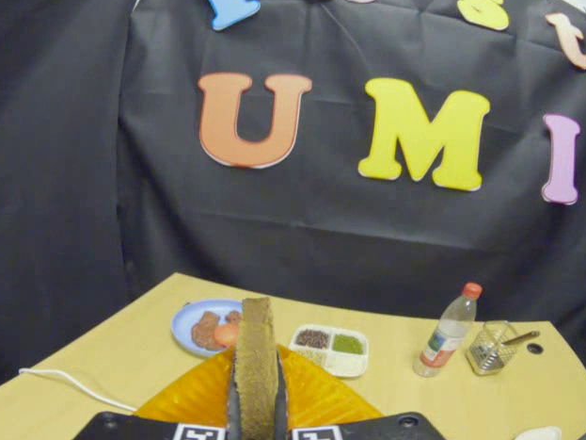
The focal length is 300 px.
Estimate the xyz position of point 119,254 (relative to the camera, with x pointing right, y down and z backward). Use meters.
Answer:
(-0.570, 0.137, -0.883)

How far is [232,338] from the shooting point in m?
0.53

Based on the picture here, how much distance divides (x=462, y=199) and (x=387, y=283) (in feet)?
1.10

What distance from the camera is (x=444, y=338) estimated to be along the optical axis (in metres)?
0.44

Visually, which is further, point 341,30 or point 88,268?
point 88,268

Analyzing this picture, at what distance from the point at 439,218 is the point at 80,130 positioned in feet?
3.44

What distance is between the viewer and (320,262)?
82.1 cm

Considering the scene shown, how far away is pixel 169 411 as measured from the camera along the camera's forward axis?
0.08 metres

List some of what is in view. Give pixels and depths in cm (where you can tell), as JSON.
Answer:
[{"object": "bottle", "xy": [447, 334], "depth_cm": 44.1}, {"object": "white divided tray", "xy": [331, 349], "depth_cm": 53.9}, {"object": "blue plate", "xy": [191, 323], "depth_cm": 56.5}, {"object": "pale wooden tabletop", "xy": [48, 416]}]

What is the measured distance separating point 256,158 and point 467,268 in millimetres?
701

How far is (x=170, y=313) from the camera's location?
24.43 inches

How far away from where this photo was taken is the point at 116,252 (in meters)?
0.87

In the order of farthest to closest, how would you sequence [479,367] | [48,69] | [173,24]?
[173,24] → [48,69] → [479,367]

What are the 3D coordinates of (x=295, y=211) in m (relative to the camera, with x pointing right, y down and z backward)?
(0.008, -0.026, -0.810)

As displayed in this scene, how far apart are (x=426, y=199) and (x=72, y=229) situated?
1002 millimetres

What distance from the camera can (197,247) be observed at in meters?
0.87

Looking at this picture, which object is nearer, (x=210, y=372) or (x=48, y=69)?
(x=210, y=372)

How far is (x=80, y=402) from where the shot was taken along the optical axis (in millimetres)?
288
